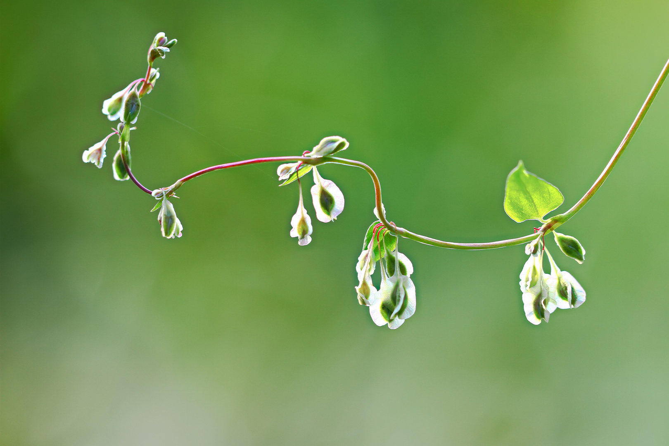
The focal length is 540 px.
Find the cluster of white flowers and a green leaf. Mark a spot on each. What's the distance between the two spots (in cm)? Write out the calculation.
Cluster of white flowers: pixel (391, 279), depth ≈ 8.6 cm
Green leaf: pixel (529, 195), depth ≈ 8.5 cm
Difference across the image ≈ 2.5 cm
Depth difference = 8.6 − 8.5 = 0.1 cm
Total distance = √(difference across the image² + depth difference²) = √(2.5² + 0.1²) = 2.5 cm
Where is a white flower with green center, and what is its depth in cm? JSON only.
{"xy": [393, 297], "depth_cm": 8.6}
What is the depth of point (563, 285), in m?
0.09
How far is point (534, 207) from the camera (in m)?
0.09
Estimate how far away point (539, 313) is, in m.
0.09
